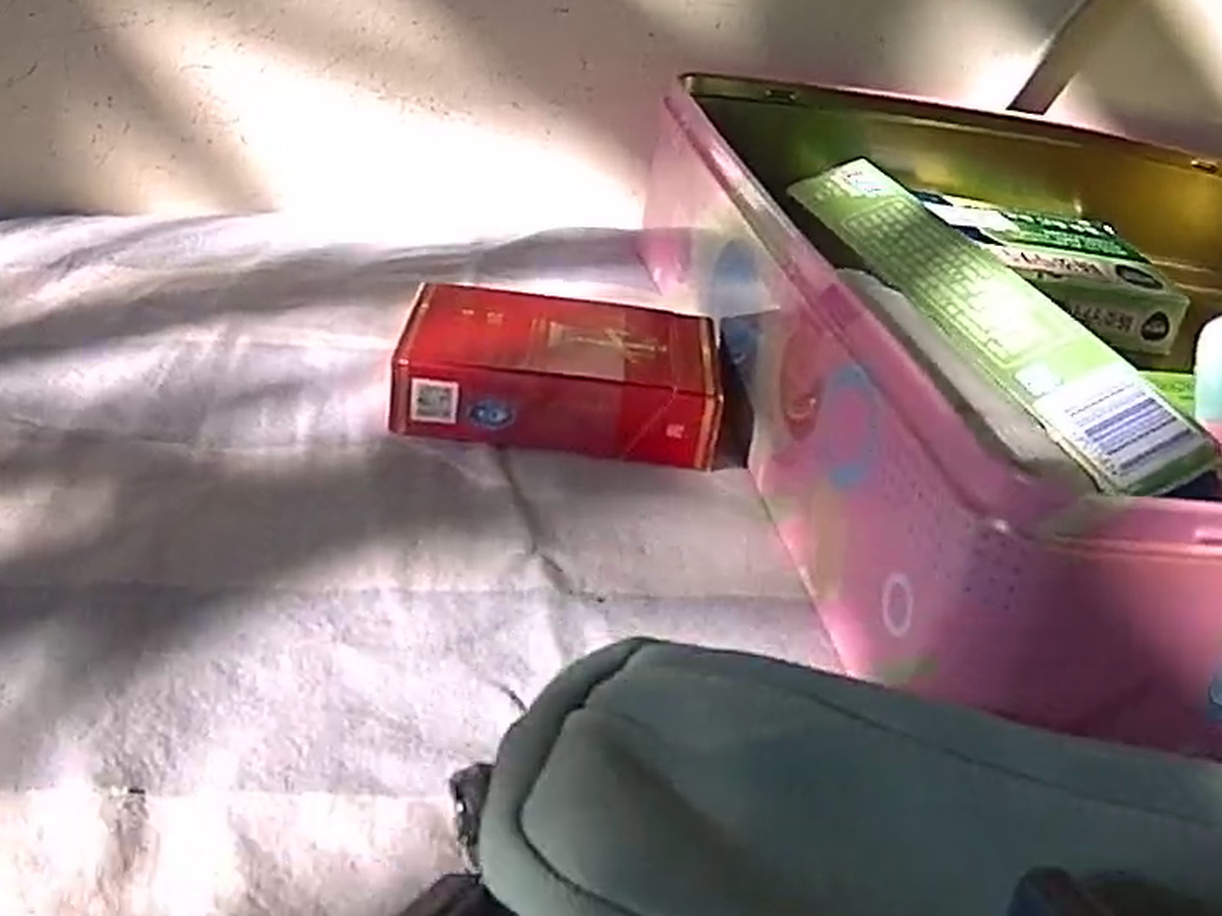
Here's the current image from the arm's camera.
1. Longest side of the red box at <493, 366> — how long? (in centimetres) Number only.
8.9
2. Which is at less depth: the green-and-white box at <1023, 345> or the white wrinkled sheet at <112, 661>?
white wrinkled sheet
